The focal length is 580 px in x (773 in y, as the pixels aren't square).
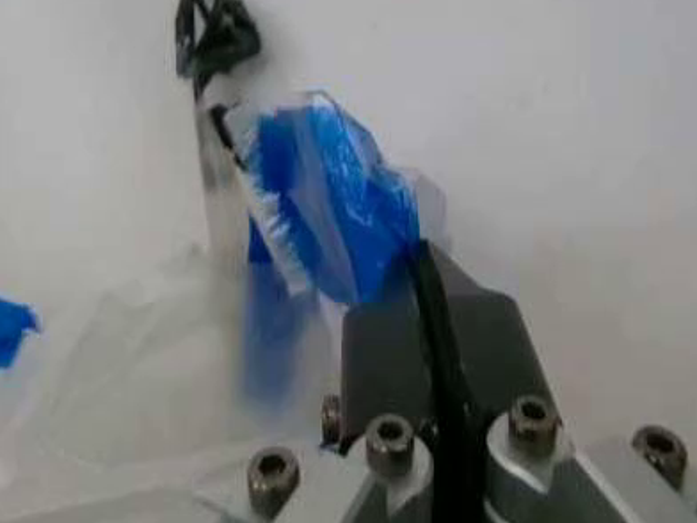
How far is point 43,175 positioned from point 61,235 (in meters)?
0.045

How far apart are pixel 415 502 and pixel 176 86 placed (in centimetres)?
44.5

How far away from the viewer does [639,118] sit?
438 millimetres

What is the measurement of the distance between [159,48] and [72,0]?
0.247 feet

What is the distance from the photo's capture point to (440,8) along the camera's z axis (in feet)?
1.419

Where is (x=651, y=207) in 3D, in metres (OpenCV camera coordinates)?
(0.244, -0.033, 0.458)

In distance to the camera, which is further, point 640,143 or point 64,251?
point 64,251

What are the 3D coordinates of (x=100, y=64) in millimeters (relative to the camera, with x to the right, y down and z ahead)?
(-207, -123, 483)

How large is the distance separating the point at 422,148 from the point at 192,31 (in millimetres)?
191

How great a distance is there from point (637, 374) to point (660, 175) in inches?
5.55

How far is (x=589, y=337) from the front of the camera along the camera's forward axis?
19.80 inches

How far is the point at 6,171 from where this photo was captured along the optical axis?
0.531 m

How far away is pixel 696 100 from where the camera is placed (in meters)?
0.428

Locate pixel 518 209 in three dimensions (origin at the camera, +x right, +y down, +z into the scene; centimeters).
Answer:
(14.1, -3.2, 47.5)

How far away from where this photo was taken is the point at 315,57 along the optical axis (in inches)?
18.01

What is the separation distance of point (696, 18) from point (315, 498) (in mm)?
448

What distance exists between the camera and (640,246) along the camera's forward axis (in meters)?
0.470

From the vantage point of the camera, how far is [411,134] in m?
0.467

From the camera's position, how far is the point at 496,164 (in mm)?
465
